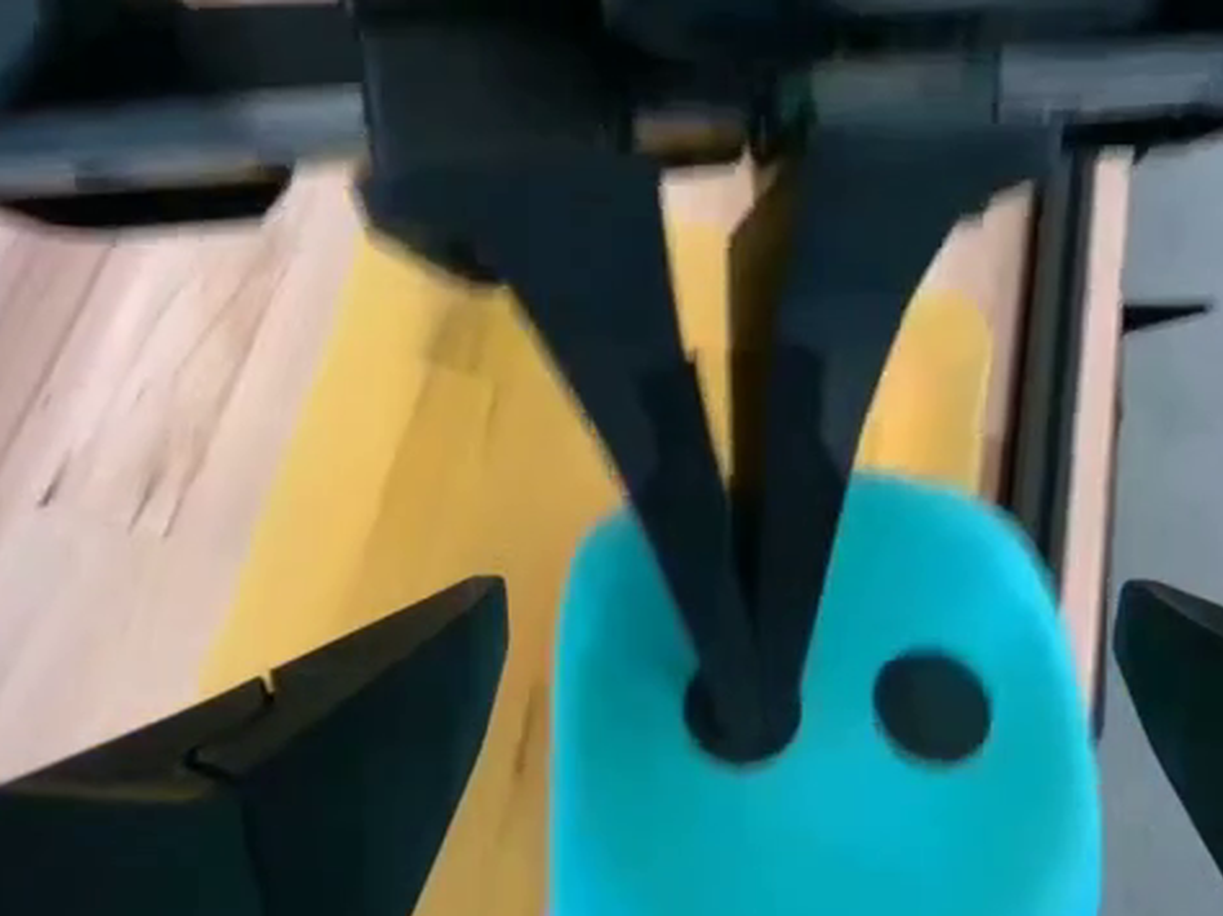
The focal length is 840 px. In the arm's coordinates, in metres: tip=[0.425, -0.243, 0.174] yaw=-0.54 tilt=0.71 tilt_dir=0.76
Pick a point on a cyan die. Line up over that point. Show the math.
Cyan die: pixel (811, 697)
Spot straight below the gripper: (799, 619)
Offset right in the picture ≈ 0.005 m
Offset up in the picture ≈ -0.010 m
Picture right, in the arm's axes = (cos(yaw), sin(yaw)) = (cos(-0.54), sin(-0.54)) = (0.858, -0.514)
Picture up, in the arm's axes = (-sin(yaw), cos(yaw)) = (0.514, 0.858)
Move = offset right * picture right + offset up * picture up = 0.005 * (0.858, -0.514) + (-0.010) * (0.514, 0.858) = (-0.001, -0.011) m
Goal = tip + move = (0.425, -0.243) + (-0.001, -0.011) = (0.424, -0.254) m
Length of the move = sqrt((-0.001)^2 + (-0.011)^2) = 0.011 m
Lined up already (within 0.02 m)? 0.011 < 0.02, so yes
